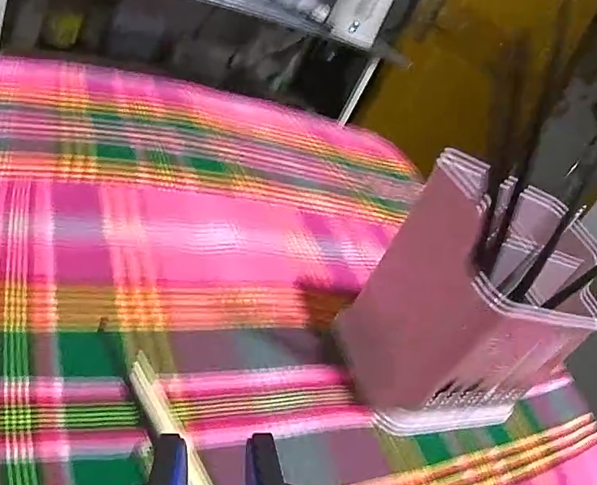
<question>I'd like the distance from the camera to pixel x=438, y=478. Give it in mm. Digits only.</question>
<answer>275</answer>
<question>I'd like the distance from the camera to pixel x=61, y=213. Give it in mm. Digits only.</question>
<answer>305</answer>
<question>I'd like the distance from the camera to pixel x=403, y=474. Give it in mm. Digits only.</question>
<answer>266</answer>
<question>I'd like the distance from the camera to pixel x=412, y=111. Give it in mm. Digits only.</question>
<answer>1695</answer>
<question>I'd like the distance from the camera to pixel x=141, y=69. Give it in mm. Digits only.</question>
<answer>1454</answer>
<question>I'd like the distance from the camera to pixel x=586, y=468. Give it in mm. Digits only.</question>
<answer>357</answer>
